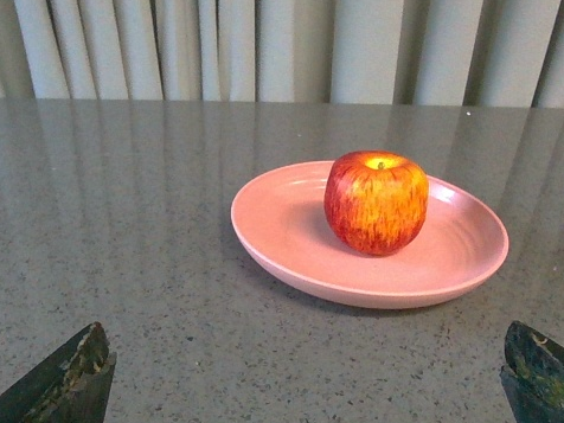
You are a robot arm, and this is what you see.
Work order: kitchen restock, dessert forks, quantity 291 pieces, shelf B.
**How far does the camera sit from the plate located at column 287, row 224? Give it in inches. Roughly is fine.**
Its depth is about 15 in.

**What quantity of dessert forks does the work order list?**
291 pieces

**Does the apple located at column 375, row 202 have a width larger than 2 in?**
yes

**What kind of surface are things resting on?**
A grey speckled tabletop

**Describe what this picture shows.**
A red and yellow apple sits on a pink plate on a grey speckled table, with pale vertical folds or panels behind it and dark gripper fingers at the lower left and right corners.

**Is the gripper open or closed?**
The gripper is open, with its two fingers wide apart.

